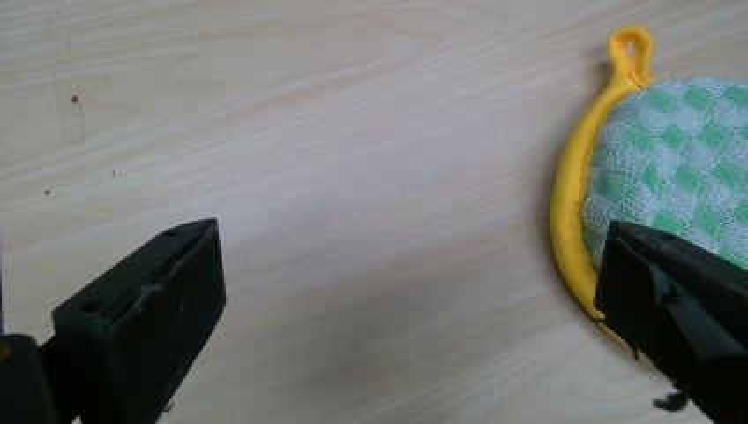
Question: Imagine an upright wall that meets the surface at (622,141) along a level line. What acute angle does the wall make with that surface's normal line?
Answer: 26°

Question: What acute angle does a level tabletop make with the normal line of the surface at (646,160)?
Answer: 88°

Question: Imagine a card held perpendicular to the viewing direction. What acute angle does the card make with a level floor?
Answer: 18°

